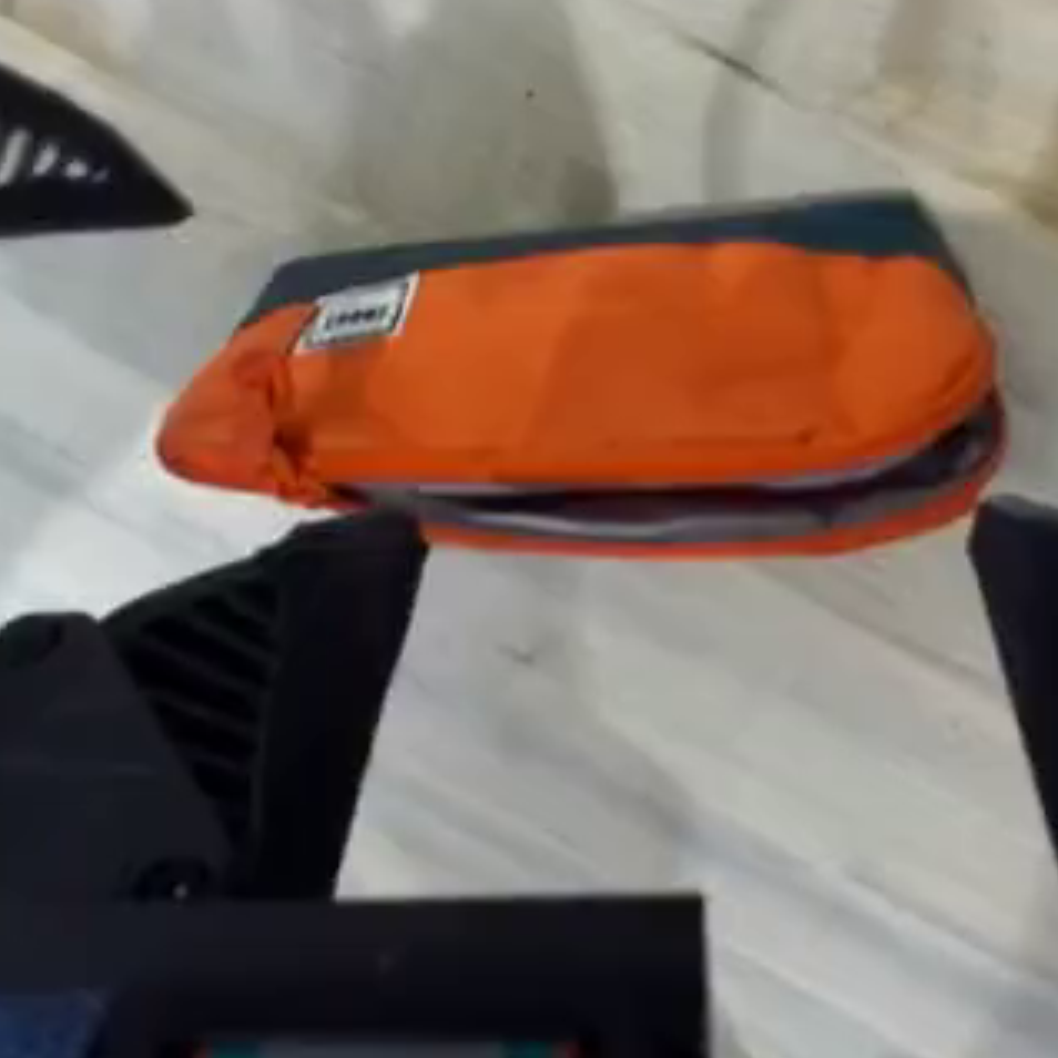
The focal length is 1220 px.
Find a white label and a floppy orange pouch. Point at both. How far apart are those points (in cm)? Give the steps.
White label: pixel (357, 314), depth ~ 33.0 cm
Floppy orange pouch: pixel (690, 384), depth ~ 27.5 cm
Gap in the image plane ~ 9.3 cm
Depth gap = 33.0 - 27.5 = 5.5 cm
Straight-line distance = sqrt(gap in the image plane**2 + depth gap**2) = sqrt(9.3**2 + 5.5**2) = 10.8 cm
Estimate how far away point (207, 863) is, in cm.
11.0
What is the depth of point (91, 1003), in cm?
9.4
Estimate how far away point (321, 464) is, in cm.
29.2
